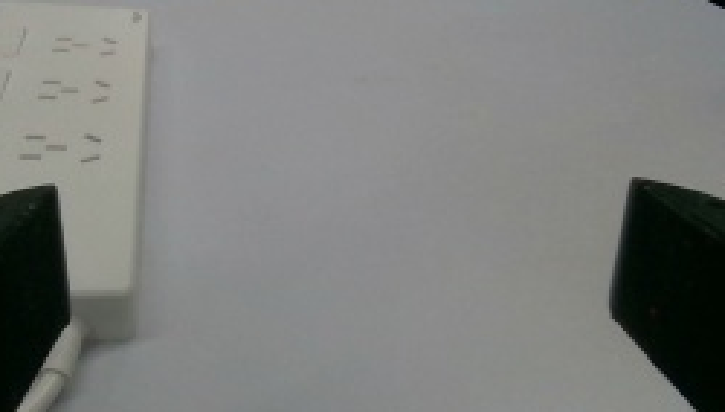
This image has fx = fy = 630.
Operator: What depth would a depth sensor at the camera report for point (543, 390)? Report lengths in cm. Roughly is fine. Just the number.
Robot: 24
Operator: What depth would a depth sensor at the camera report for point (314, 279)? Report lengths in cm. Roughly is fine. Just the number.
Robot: 26
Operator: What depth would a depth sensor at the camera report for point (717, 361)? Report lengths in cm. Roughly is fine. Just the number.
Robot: 9
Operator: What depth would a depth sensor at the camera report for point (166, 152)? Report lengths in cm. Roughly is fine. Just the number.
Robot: 30
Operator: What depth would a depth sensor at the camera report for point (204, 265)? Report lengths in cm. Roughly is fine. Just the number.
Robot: 25
